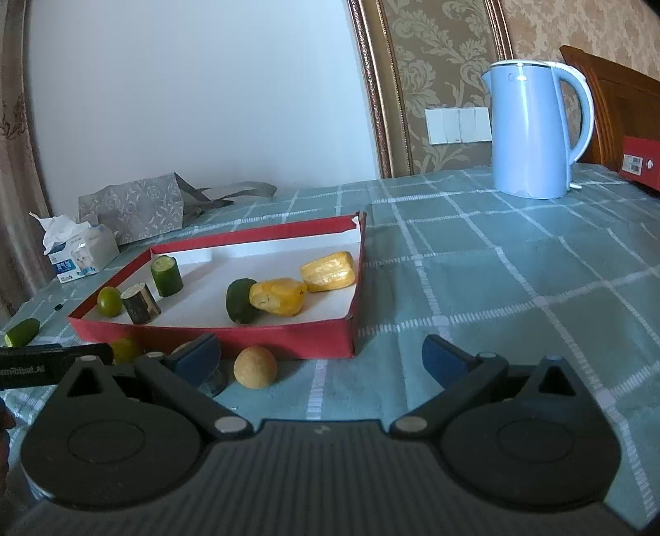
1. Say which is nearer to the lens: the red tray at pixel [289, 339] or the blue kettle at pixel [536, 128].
The red tray
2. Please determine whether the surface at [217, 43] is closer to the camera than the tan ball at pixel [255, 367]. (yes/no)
No
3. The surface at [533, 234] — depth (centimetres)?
Roughly 30.4 centimetres
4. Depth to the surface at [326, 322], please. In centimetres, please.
Roughly 19.0 centimetres
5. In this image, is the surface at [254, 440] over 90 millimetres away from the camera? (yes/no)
No
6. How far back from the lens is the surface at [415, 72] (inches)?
Roughly 23.9 inches
